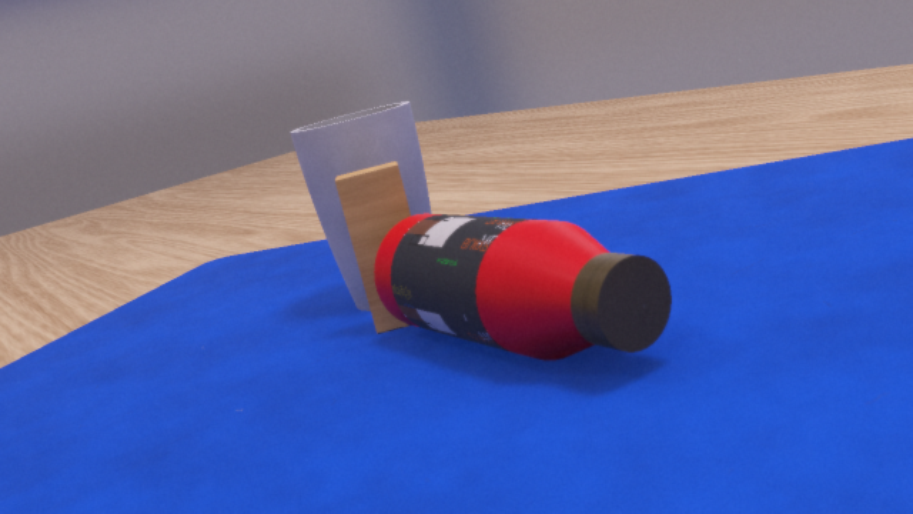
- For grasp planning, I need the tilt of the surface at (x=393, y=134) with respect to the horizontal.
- 89 degrees
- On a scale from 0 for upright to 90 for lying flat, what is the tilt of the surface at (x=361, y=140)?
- 1 degree
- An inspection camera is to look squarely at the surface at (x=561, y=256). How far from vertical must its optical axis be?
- 31 degrees
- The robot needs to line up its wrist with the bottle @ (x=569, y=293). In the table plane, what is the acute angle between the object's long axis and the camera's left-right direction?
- 58 degrees
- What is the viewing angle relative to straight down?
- 77 degrees
